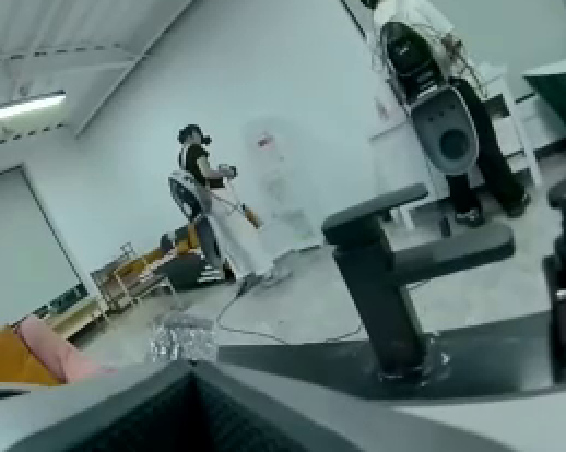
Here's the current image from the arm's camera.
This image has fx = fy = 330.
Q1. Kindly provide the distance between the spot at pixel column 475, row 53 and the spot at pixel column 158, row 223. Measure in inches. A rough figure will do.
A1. Somewhere around 152 inches.

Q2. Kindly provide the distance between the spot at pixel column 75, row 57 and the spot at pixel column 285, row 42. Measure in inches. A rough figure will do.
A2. Somewhere around 82 inches.

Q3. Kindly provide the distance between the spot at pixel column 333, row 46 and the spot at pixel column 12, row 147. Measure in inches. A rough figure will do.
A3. Somewhere around 161 inches.

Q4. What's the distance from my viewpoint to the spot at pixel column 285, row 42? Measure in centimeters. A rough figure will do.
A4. 278 centimeters or so.

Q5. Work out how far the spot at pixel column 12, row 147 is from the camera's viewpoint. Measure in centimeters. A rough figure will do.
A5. Depth: 331 centimeters.

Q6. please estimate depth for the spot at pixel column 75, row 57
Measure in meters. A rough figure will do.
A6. The camera is 2.60 meters from the spot at pixel column 75, row 57.

